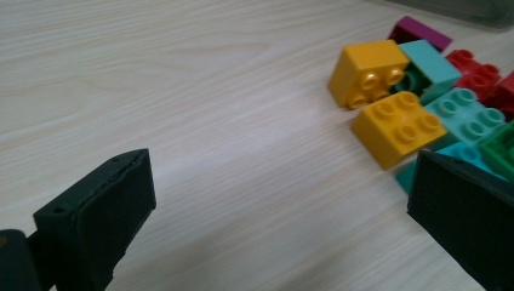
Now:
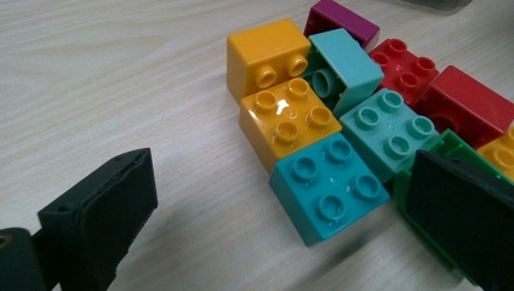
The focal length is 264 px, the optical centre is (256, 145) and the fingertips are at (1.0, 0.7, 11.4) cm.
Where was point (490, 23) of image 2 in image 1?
out of view
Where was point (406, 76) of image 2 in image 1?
[476, 78]
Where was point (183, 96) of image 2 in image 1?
[288, 89]
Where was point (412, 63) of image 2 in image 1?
[479, 69]
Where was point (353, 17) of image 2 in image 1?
[430, 31]
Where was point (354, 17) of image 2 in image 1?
[431, 31]
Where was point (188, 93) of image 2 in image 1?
[292, 87]
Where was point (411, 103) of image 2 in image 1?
[480, 99]
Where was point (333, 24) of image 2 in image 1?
[415, 36]
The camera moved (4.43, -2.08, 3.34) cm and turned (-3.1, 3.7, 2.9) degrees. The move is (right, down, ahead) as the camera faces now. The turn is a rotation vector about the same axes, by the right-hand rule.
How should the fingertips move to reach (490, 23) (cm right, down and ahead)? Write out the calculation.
Match in image 1: out of view, so can't triangulate
Depth by eye ≈ 18.8 cm
Right of the camera ≈ 16.8 cm
Down from the camera ≈ -8.8 cm
From the fingertips = (right, down, depth) - fingertips = (16.8, -8.8, 18.8) - (1.0, 0.7, 11.4) = (15.8, -9.5, 7.4) cm
If I closed now, would that point be between the fingertips? no
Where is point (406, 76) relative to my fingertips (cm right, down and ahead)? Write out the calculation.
Match in image 1: (476, 78)
Lens distortion: small
Corrected for the turn = (476, 78) rotated by (3.1, -3.7, -2.9) degrees = (448, 56)
Disparity in x = 448 - 406 = 42 px
Pixels from centre = 448 - 256 = 192 px
Depth = (focal length * move right - pixels from centre * move ahead) / disparity = (264 * 4.43 - 192 * 3.34) / 42 = (1169.52 - 641.28) / 42 = 528.24 / 42 = 12.6 cm
Right of the camera = (x - centre x) * depth / focal length = (406 - 256) * 12.6 / 264 = 7.2 cm
Down from the camera = (y - centre y) * depth / focal length = (76 - 145) * 12.6 / 264 = -3.3 cm
From the fingertips = (right, down, depth) - fingertips = (7.2, -3.3, 12.6) - (1.0, 0.7, 11.4) = (6.2, -4.0, 1.2) cm
If I closed now, would that point be between the fingertips? no
